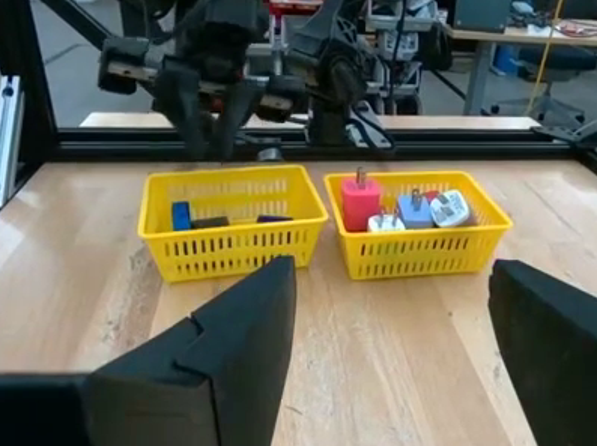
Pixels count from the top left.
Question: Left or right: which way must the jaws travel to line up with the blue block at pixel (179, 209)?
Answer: Left.

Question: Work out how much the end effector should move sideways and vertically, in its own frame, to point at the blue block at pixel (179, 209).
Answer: 15.8 centimetres left; 11.1 centimetres down.

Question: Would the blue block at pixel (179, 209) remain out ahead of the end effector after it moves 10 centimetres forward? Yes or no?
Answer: Yes.

